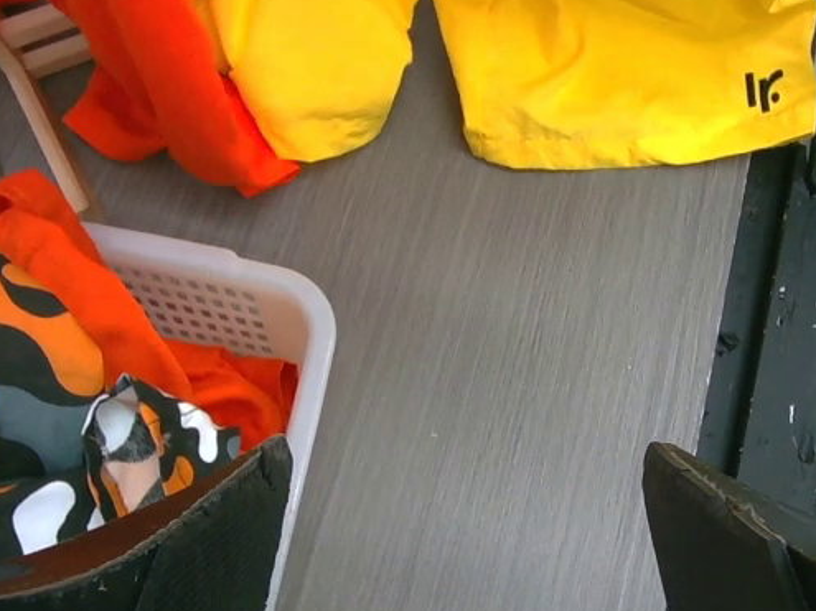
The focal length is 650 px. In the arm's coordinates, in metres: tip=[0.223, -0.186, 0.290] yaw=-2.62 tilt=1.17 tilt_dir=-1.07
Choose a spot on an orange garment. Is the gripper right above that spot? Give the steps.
Orange garment: pixel (22, 214)
Going straight down, the gripper lands at: (458, 528)
Offset right in the picture: about -0.192 m
Offset up in the picture: about 0.122 m
Picture right, in the arm's axes = (cos(yaw), sin(yaw)) = (cos(-2.62), sin(-2.62)) = (-0.867, -0.498)
Picture up, in the arm's axes = (-sin(yaw), cos(yaw)) = (0.498, -0.867)
Move = offset right * picture right + offset up * picture up = -0.192 * (-0.867, -0.498) + 0.122 * (0.498, -0.867) = (0.227, -0.010) m
Goal = tip + move = (0.223, -0.186) + (0.227, -0.010) = (0.450, -0.196) m
Distance to move = sqrt(0.227^2 + (-0.010)^2) = 0.227 m
Lined up (within 0.02 m)? 0.227 >= 0.02, so no
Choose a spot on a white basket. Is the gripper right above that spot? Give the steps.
White basket: pixel (201, 295)
Going straight down, the gripper lands at: (458, 528)
Offset right in the picture: about -0.144 m
Offset up in the picture: about 0.121 m
Picture right, in the arm's axes = (cos(yaw), sin(yaw)) = (cos(-2.62), sin(-2.62)) = (-0.867, -0.498)
Picture up, in the arm's axes = (-sin(yaw), cos(yaw)) = (0.498, -0.867)
Move = offset right * picture right + offset up * picture up = -0.144 * (-0.867, -0.498) + 0.121 * (0.498, -0.867) = (0.185, -0.033) m
Goal = tip + move = (0.223, -0.186) + (0.185, -0.033) = (0.408, -0.219) m
Distance to move = sqrt(0.185^2 + (-0.033)^2) = 0.188 m
Lined up (within 0.02 m)? 0.188 >= 0.02, so no
